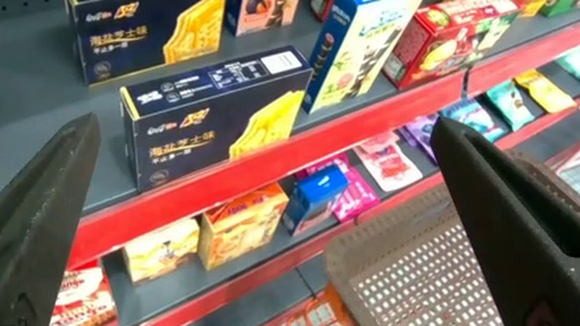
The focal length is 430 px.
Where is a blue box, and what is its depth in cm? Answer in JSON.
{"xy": [147, 16], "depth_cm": 45.8}
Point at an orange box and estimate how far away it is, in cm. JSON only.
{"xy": [237, 224], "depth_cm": 73.2}
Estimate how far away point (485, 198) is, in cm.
9.4
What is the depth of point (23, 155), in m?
0.418
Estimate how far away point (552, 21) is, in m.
0.674
